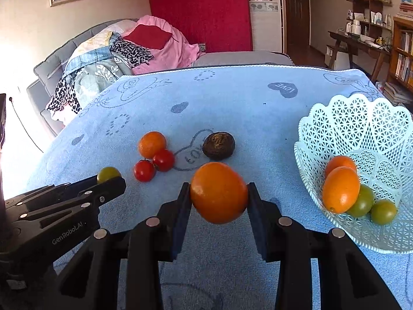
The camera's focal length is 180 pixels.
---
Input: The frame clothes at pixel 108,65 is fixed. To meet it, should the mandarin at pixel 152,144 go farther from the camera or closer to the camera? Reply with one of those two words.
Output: farther
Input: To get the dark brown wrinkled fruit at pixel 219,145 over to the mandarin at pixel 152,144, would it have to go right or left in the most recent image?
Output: left
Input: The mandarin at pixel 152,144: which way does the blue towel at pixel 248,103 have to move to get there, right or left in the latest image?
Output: left
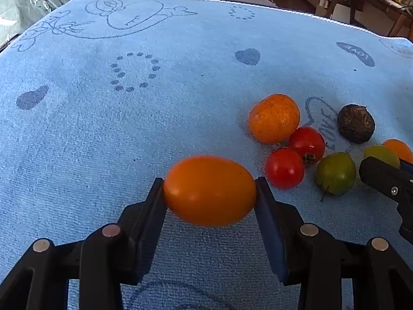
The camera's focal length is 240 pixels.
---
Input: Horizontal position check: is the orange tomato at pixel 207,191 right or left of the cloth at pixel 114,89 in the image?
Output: right
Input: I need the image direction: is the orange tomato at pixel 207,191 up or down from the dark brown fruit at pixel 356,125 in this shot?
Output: down
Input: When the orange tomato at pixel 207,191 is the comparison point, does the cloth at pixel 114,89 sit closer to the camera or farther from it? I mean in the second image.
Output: farther
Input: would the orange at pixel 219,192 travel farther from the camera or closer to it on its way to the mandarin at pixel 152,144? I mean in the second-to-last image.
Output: farther
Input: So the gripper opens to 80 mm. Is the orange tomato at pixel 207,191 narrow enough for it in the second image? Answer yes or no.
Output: yes
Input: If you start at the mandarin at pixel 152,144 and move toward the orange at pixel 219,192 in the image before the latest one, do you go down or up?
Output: down
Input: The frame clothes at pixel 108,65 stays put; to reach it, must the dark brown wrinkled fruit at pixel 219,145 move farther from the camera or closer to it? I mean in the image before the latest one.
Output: farther
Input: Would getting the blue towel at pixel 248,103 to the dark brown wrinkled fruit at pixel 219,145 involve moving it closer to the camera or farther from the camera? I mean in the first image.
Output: closer
